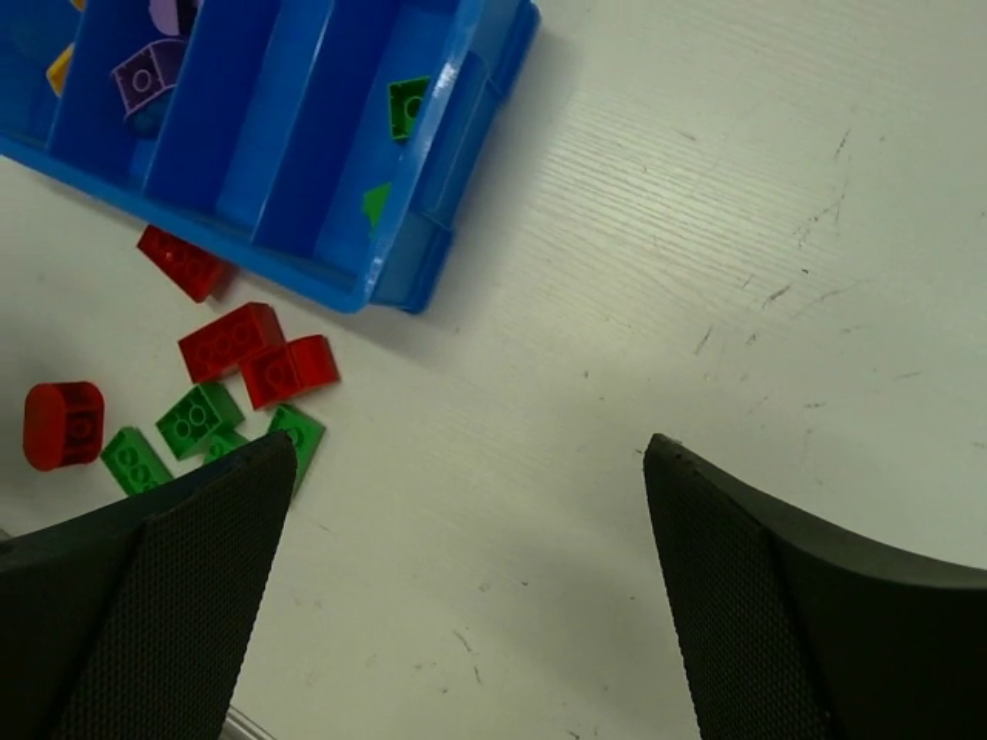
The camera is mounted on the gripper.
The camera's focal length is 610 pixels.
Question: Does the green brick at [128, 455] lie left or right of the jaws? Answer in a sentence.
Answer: That's left.

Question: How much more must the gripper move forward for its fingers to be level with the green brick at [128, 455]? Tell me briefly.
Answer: About 14.8 cm, forward only.

